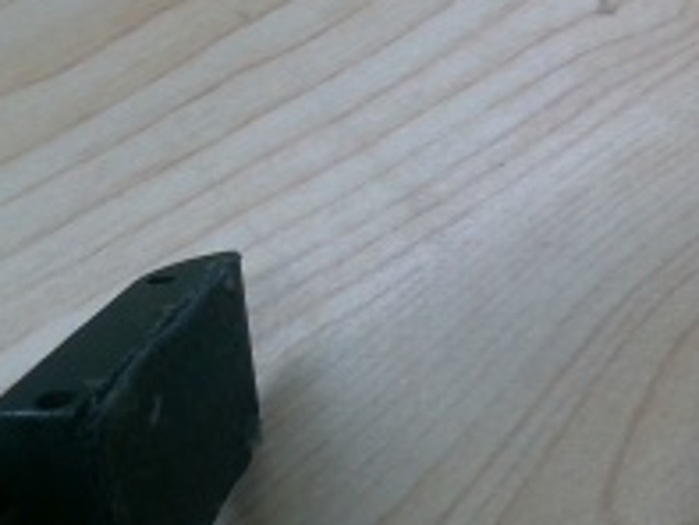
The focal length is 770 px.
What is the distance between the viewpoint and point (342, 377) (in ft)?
0.371

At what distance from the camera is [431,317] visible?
115 mm

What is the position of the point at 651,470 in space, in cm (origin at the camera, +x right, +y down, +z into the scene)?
(4.2, 2.9, 10.0)

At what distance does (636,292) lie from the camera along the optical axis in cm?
11.1

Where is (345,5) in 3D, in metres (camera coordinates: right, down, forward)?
(0.000, -0.046, 0.145)

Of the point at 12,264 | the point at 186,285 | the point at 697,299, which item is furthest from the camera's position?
the point at 12,264

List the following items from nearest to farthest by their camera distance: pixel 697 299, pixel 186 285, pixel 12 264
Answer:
1. pixel 186 285
2. pixel 697 299
3. pixel 12 264

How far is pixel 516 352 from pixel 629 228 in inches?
1.08

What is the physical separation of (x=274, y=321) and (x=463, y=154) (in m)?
0.041

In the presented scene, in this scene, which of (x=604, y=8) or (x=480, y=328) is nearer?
(x=480, y=328)

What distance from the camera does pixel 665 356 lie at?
10.6 centimetres

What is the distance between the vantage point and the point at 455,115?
0.429ft

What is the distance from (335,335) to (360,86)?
46 millimetres

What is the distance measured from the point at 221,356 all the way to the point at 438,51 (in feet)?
0.246

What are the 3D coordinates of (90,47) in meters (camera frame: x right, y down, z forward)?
(-0.044, -0.037, 0.149)

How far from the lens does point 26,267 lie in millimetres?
129

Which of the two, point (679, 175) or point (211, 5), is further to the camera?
point (211, 5)

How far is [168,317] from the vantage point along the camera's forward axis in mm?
80

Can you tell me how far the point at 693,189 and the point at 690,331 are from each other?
0.024 m

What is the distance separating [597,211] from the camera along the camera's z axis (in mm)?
118

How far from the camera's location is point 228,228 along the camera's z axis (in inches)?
5.01

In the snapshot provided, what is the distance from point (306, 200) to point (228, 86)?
2.7 centimetres

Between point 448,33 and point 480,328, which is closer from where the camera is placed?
point 480,328
